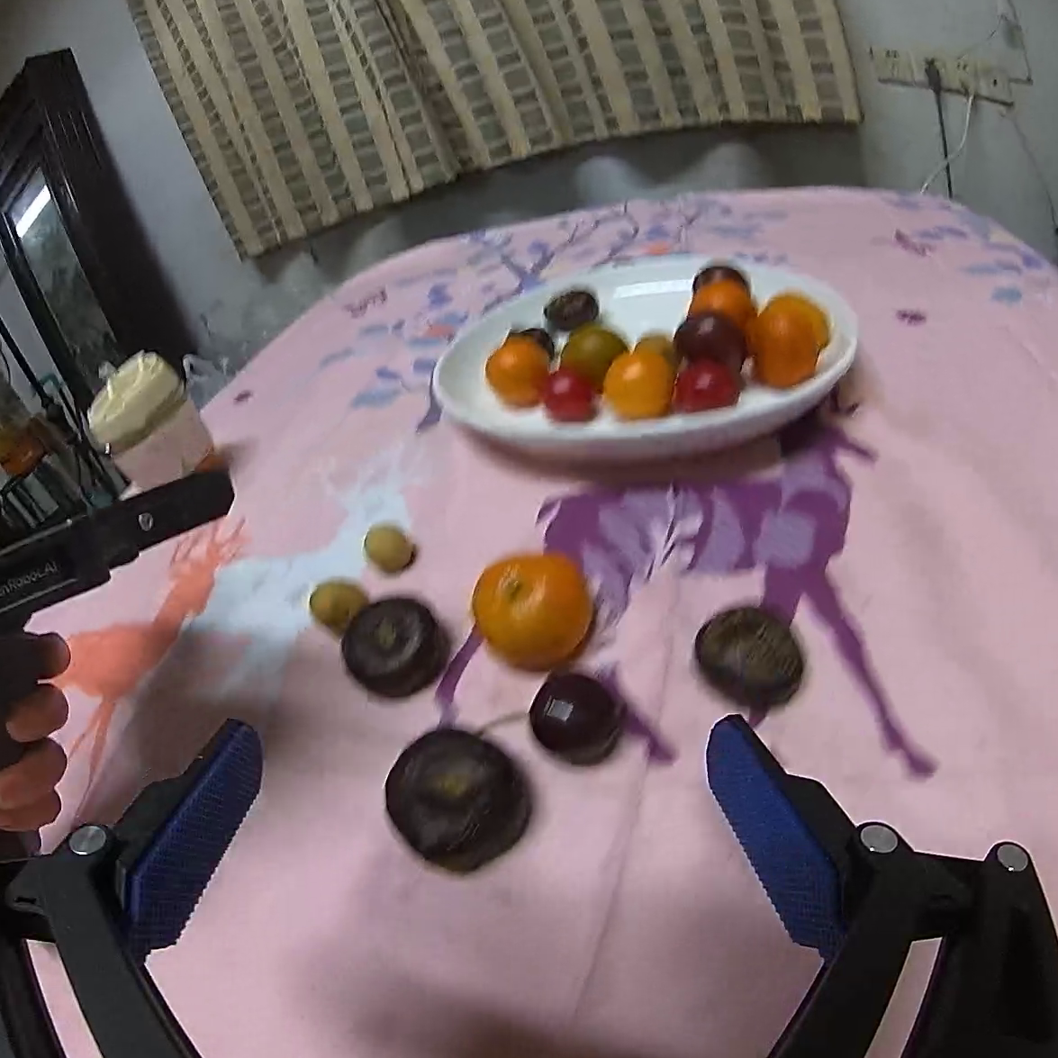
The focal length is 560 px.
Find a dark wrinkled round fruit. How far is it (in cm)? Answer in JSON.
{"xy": [460, 804], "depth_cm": 13.4}
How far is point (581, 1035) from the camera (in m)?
0.10
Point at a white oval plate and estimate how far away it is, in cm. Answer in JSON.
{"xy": [645, 296], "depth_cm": 36.5}
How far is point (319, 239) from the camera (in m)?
1.15
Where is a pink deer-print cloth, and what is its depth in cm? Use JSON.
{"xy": [944, 519], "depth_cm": 16.8}
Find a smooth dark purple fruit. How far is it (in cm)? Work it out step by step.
Pixel: (574, 715)
Edges: (535, 697), (619, 739)
Size in pixels = √((619 − 535)² + (739 − 697)²) = 94 px
True size ≈ 2.9 cm
Depth = focal length × true size ÷ size in pixels = 560 × 2.9 ÷ 94 = 17.3 cm
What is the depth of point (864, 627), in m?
0.16
